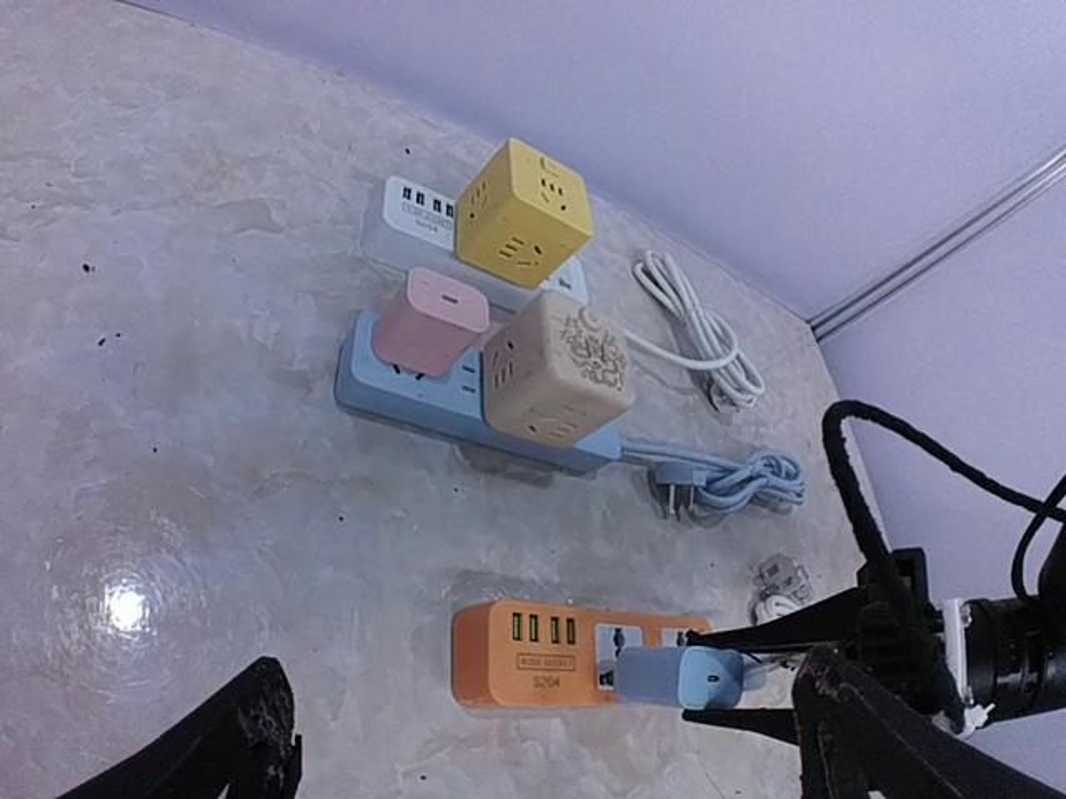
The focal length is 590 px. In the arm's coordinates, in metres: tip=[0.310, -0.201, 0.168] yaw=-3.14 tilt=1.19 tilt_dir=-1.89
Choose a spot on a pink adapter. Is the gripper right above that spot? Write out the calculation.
Pink adapter: pixel (435, 317)
Spot straight below the gripper: (294, 720)
Gap right in the image ≈ 0.013 m
Gap up in the image ≈ 0.166 m
Image right, in the arm's axes = (cos(yaw), sin(yaw)) = (cos(-3.14), sin(-3.14)) = (-1.000, -0.002)
Image up, in the arm's axes = (-sin(yaw), cos(yaw)) = (0.002, -1.000)
Move = gap right × image right + gap up × image up = 0.013 × (-1.000, -0.002) + 0.166 × (0.002, -1.000) = (-0.013, -0.166) m
Goal = tip + move = (0.310, -0.201) + (-0.013, -0.166) = (0.297, -0.367) m
Distance to move = √((-0.013)² + (-0.166)²) = 0.167 m
Lined up (within 0.02 m)? 0.167 ≥ 0.02, so no
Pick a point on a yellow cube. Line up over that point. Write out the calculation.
Yellow cube: pixel (523, 212)
Spot straight below the gripper: (294, 720)
Gap right in the image ≈ 0.048 m
Gap up in the image ≈ 0.253 m
Image right, in the arm's axes = (cos(yaw), sin(yaw)) = (cos(-3.14), sin(-3.14)) = (-1.000, -0.002)
Image up, in the arm's axes = (-sin(yaw), cos(yaw)) = (0.002, -1.000)
Move = gap right × image right + gap up × image up = 0.048 × (-1.000, -0.002) + 0.253 × (0.002, -1.000) = (-0.047, -0.253) m
Goal = tip + move = (0.310, -0.201) + (-0.047, -0.253) = (0.263, -0.454) m
Distance to move = √((-0.047)² + (-0.253)²) = 0.257 m
Already lined up (within 0.02 m)? 0.257 ≥ 0.02, so no
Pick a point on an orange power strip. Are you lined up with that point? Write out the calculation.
Orange power strip: pixel (520, 653)
Spot straight below the gripper: (294, 720)
Gap right in the image ≈ 0.088 m
Gap up in the image ≈ 0.039 m
Image right, in the arm's axes = (cos(yaw), sin(yaw)) = (cos(-3.14), sin(-3.14)) = (-1.000, -0.002)
Image up, in the arm's axes = (-sin(yaw), cos(yaw)) = (0.002, -1.000)
Move = gap right × image right + gap up × image up = 0.088 × (-1.000, -0.002) + 0.039 × (0.002, -1.000) = (-0.088, -0.039) m
Goal = tip + move = (0.310, -0.201) + (-0.088, -0.039) = (0.222, -0.240) m
Distance to move = √((-0.088)² + (-0.039)²) = 0.096 m
Lined up (within 0.02 m)? 0.096 ≥ 0.02, so no
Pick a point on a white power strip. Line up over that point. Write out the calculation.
White power strip: pixel (408, 228)
Spot straight below the gripper: (294, 720)
Gap right in the image ≈ 0.004 m
Gap up in the image ≈ 0.263 m
Image right, in the arm's axes = (cos(yaw), sin(yaw)) = (cos(-3.14), sin(-3.14)) = (-1.000, -0.002)
Image up, in the arm's axes = (-sin(yaw), cos(yaw)) = (0.002, -1.000)
Move = gap right × image right + gap up × image up = 0.004 × (-1.000, -0.002) + 0.263 × (0.002, -1.000) = (-0.003, -0.263) m
Goal = tip + move = (0.310, -0.201) + (-0.003, -0.263) = (0.307, -0.464) m
Distance to move = √((-0.003)² + (-0.263)²) = 0.263 m
Already lined up (within 0.02 m)? 0.263 ≥ 0.02, so no
